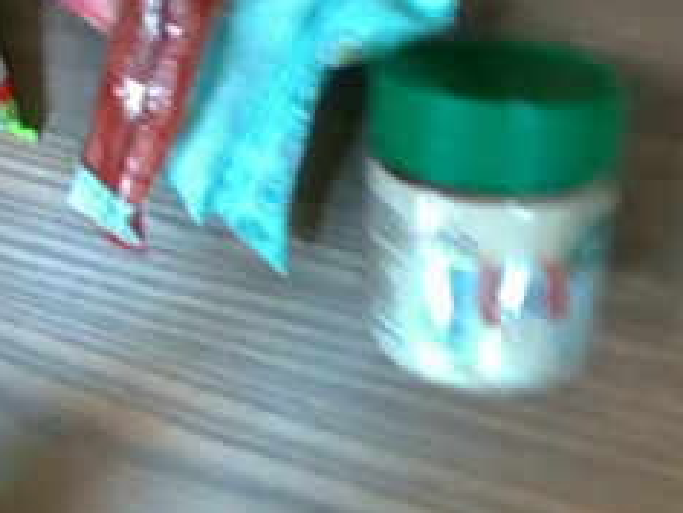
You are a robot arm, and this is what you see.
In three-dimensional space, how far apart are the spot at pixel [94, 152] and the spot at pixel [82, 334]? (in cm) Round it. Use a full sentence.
The 3D distance between the spot at pixel [94, 152] and the spot at pixel [82, 334] comes to 11 cm.
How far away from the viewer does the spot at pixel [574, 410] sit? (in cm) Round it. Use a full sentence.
Seen from the camera, the spot at pixel [574, 410] lies at a depth of 32 cm.
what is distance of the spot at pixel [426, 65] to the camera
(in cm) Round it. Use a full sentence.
The distance from the camera to the spot at pixel [426, 65] is 24 cm.
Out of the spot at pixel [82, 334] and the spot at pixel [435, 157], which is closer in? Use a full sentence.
Comparing the spot at pixel [82, 334] and the spot at pixel [435, 157], the smaller distance from the camera belongs to the spot at pixel [435, 157].
